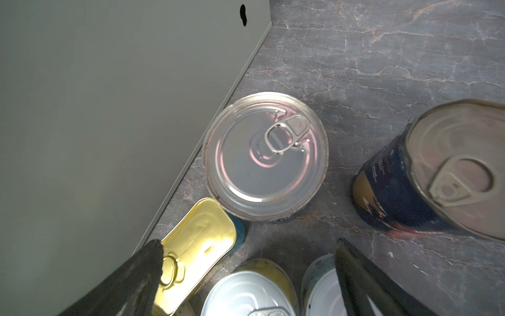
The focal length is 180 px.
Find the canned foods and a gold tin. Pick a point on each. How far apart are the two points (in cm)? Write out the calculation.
Canned foods: at (266, 155), depth ~ 12.2 cm
Gold tin: at (197, 246), depth ~ 16.7 cm
Gap in the image plane ~ 10.2 cm
Depth gap = 16.7 - 12.2 = 4.5 cm
Distance = sqrt(gap in the image plane**2 + depth gap**2) = sqrt(10.2**2 + 4.5**2) = 11.1 cm
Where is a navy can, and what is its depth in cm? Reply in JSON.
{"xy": [382, 186], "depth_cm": 12.9}
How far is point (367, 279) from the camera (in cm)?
6.8
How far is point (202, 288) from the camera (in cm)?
19.6
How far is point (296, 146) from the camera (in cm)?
11.8
